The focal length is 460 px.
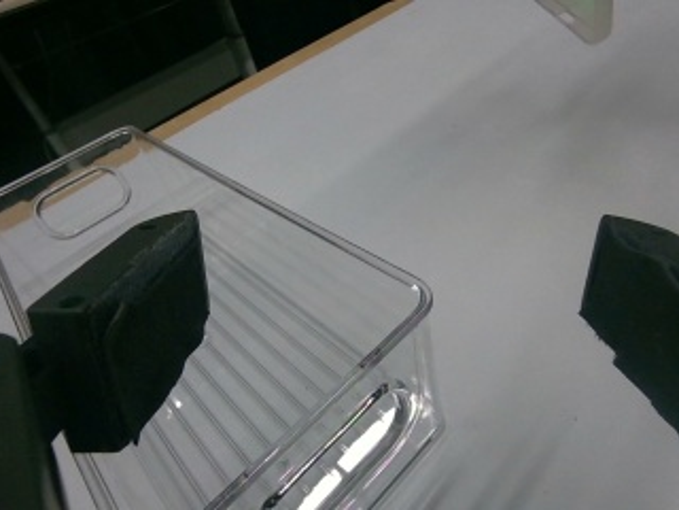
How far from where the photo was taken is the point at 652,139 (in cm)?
28.0

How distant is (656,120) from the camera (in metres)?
0.293

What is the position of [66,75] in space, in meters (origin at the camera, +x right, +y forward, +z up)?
(-0.970, 1.689, 0.640)

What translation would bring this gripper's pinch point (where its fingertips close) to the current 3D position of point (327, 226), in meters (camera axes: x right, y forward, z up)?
(-0.018, 0.188, 0.014)

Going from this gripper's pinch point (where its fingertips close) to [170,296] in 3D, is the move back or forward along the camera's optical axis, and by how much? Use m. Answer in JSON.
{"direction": "back", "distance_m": 0.023}

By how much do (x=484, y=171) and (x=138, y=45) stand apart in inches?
74.35

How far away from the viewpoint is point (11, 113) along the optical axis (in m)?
1.441

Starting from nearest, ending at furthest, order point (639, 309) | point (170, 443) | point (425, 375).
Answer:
point (639, 309)
point (425, 375)
point (170, 443)

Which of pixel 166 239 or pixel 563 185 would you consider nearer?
pixel 166 239

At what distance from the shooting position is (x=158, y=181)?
0.326 m

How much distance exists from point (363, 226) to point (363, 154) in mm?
88

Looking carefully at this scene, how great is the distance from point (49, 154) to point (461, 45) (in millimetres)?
1525

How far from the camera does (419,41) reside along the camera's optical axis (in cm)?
49.7

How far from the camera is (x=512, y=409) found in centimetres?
17.9

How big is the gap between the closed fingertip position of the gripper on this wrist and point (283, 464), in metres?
0.062

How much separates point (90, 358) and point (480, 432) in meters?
0.151

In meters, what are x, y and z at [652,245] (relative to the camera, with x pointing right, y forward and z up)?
(0.055, 0.077, 0.002)

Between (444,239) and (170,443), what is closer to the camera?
(170,443)

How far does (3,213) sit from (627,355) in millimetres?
310

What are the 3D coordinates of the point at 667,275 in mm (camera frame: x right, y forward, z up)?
(53, 71, -3)

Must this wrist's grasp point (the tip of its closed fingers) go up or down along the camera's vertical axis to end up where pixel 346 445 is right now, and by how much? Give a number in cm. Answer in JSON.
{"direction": "down", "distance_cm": 6.0}

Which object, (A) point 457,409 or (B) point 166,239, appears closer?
(B) point 166,239

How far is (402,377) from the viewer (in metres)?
0.138

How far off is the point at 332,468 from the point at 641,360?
0.090 m

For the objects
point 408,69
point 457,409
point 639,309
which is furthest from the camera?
point 408,69

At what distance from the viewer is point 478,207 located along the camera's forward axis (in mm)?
272

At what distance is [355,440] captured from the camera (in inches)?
5.39
